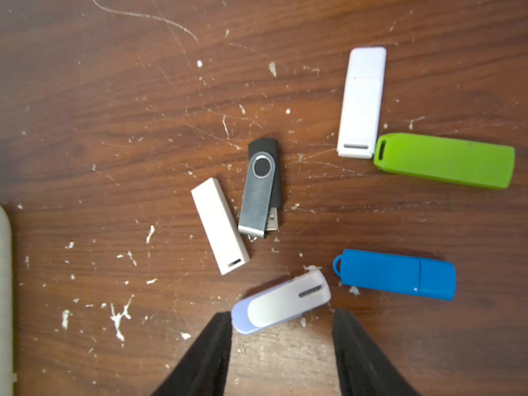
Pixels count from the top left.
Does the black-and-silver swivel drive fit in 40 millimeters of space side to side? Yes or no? yes
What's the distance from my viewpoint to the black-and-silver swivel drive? about 136 millimeters
